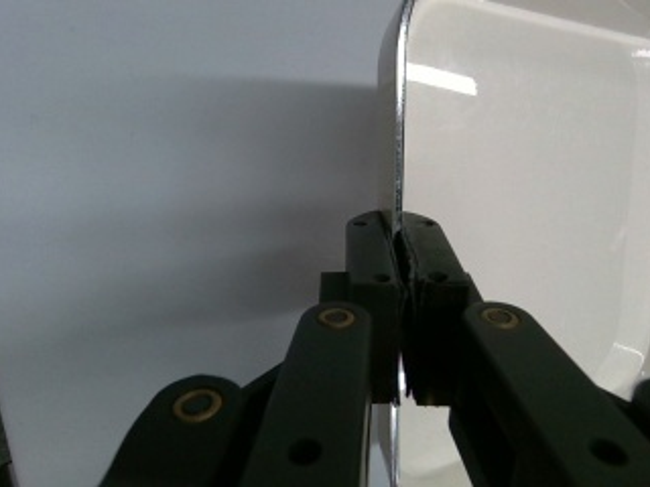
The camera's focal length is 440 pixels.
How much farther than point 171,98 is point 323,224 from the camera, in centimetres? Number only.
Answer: 2.9
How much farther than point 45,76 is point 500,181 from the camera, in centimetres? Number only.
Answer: 2.6
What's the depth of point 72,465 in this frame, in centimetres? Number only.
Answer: 14.8
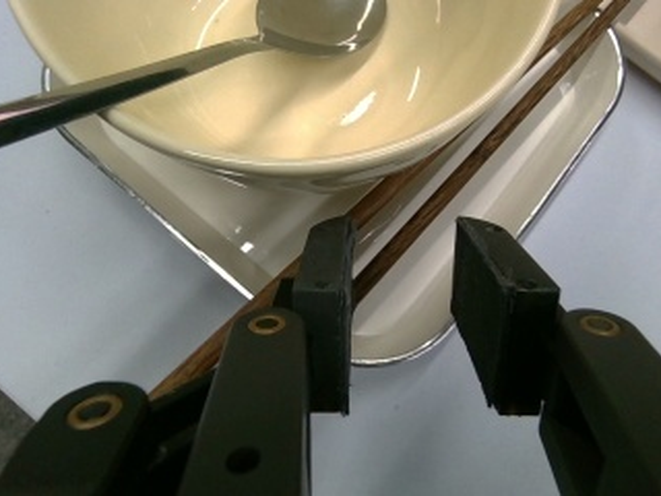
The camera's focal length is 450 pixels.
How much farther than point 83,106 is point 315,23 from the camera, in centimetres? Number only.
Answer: 6.7
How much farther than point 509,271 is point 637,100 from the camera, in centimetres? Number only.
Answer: 8.4
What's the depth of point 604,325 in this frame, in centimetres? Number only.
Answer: 7.0
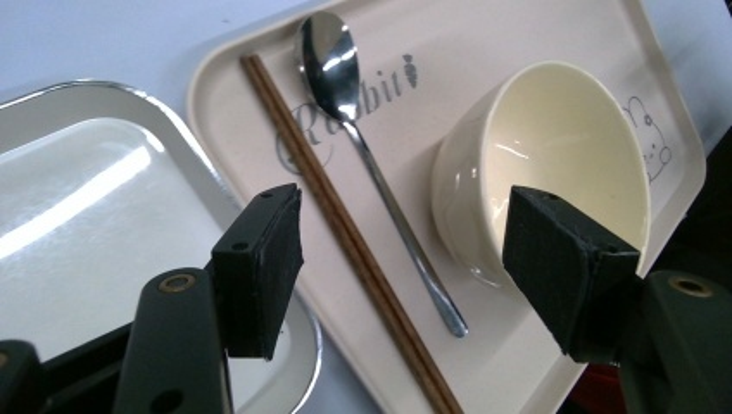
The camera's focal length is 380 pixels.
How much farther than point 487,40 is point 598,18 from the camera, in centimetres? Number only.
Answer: 6.3
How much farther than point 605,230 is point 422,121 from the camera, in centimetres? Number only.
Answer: 13.9
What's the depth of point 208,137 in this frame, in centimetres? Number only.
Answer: 16.3
